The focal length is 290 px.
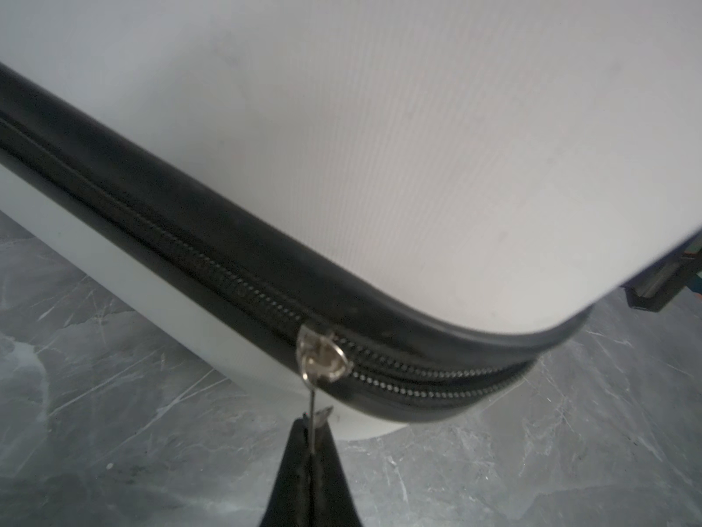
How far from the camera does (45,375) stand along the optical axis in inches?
6.53

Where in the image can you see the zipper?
(245, 288)

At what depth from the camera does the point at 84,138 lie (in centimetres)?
8.0

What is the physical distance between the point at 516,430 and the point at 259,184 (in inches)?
12.04

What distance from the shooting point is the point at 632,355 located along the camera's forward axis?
1.268 ft

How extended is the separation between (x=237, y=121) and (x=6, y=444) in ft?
0.754

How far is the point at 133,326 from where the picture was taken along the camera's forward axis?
19.9 cm

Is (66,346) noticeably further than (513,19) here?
Yes

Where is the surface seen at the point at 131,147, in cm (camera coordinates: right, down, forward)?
(-6.4, -3.1, 7.8)

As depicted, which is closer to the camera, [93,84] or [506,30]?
[506,30]

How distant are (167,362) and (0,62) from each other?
17.3cm

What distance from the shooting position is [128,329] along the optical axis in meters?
0.197

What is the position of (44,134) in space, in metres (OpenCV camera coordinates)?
(-0.098, -0.039, 0.082)

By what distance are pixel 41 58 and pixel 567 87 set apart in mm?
129

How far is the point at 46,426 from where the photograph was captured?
6.09 inches

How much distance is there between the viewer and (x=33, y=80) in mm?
80

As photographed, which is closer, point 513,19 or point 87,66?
point 513,19

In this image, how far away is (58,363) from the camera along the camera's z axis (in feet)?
0.562
